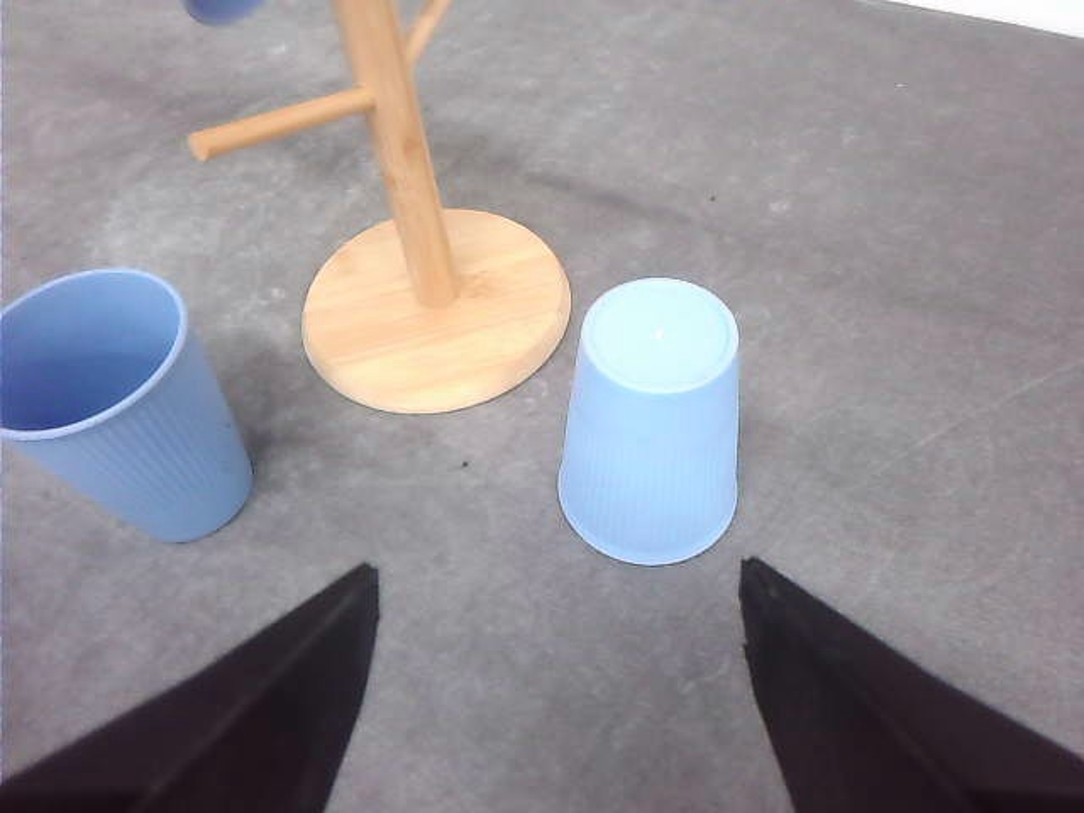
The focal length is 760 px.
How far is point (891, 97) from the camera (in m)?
0.542
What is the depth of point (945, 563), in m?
0.334
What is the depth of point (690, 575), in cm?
33.7
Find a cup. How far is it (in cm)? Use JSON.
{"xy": [156, 466], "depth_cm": 30.6}
